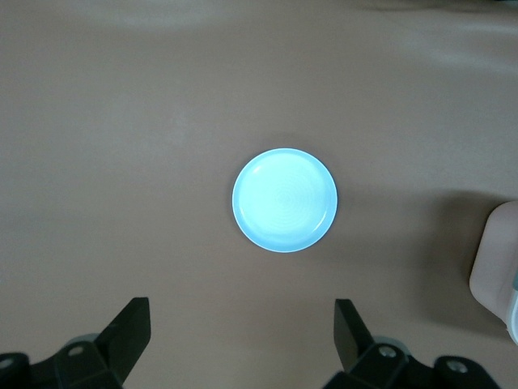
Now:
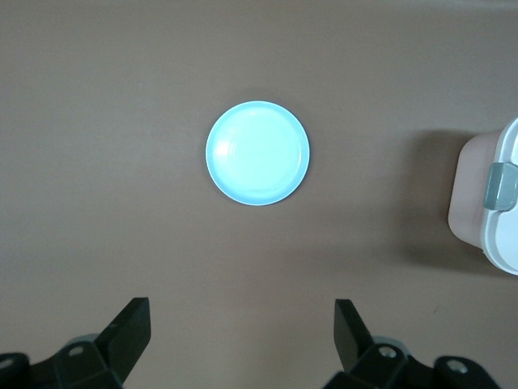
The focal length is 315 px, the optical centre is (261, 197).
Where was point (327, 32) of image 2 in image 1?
[366, 83]
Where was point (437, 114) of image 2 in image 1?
[469, 175]
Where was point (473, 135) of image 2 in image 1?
[505, 200]
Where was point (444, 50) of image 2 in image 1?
[483, 112]
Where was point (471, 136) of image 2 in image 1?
[503, 201]
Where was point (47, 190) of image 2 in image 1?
[71, 214]
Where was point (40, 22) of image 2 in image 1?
[79, 48]
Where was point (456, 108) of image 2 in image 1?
[489, 170]
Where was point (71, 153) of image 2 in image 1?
[98, 180]
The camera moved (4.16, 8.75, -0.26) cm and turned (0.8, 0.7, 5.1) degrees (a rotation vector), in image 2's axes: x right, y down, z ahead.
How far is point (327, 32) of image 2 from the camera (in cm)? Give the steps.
In image 1: (366, 83)
Lens distortion: small
With the camera's turn undone = (366, 83) rotated by (-0.8, -0.7, -5.1) degrees = (351, 80)
Shift in y = 80 − 32 = 48 px
Pixels from centre = 80 − 197 = -117 px
Depth = (focal length × move down − pixels from centre × move ahead) ÷ shift = (315 × 8.75 − (-117) × (-0.26)) ÷ 48 = (2756.25 − 30.42) ÷ 48 = 2725.83 ÷ 48 = 56.8 cm
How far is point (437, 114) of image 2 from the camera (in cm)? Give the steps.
In image 1: (469, 175)
Lens distortion: small
With the camera's turn undone = (469, 175) rotated by (-0.8, -0.7, -5.1) degrees = (461, 162)
Shift in y = 162 − 114 = 48 px
Pixels from centre = 162 − 197 = -35 px
Depth = (focal length × move down − pixels from centre × move ahead) ÷ shift = (315 × 8.75 − (-35) × (-0.26)) ÷ 48 = (2756.25 − 9.1) ÷ 48 = 2747.15 ÷ 48 = 57.2 cm
